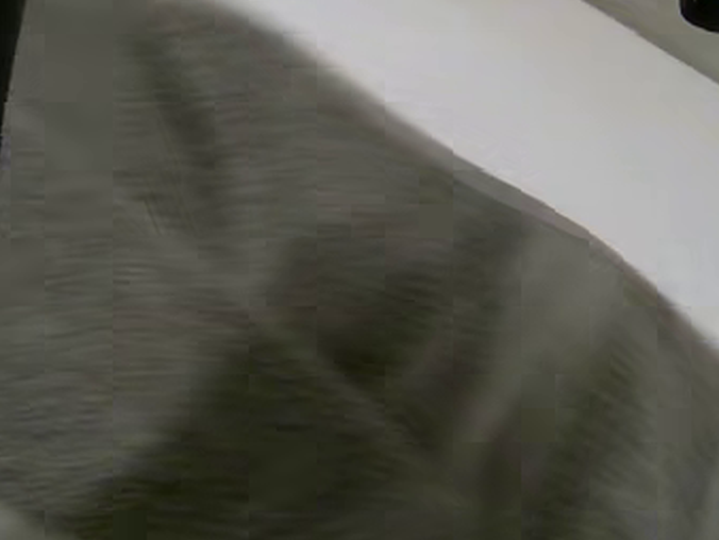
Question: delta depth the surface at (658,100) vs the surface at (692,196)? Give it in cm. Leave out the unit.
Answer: 7.4

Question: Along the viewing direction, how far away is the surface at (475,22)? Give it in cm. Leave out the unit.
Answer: 54.9

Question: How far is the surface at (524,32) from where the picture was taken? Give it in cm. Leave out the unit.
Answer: 56.5

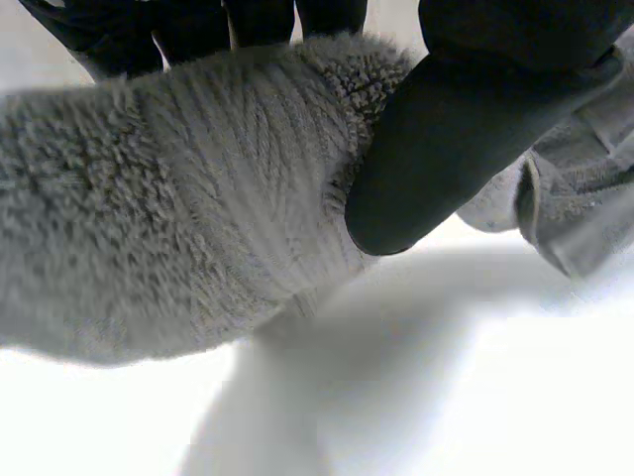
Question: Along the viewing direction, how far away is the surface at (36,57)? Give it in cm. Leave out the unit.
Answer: 50.7

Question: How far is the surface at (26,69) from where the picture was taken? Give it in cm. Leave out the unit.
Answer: 50.6

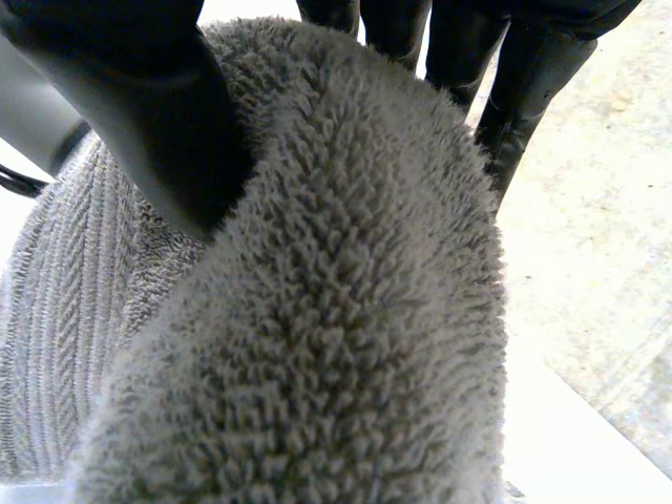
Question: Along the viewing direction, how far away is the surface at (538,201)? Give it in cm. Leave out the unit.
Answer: 74.1

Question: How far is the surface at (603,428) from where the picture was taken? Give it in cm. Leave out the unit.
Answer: 57.5

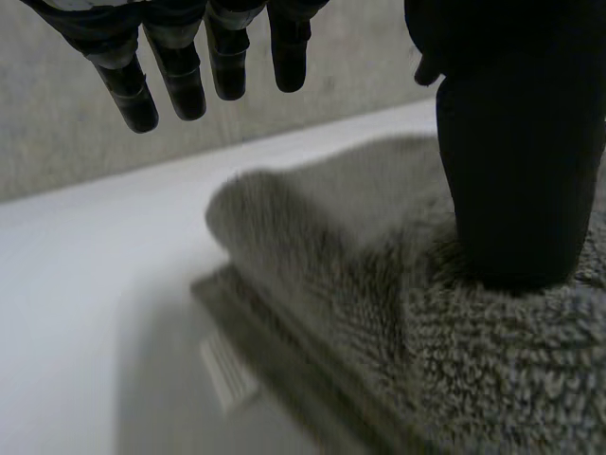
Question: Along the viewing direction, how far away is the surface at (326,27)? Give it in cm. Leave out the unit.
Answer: 66.0

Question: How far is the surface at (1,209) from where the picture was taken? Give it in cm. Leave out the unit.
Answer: 50.4

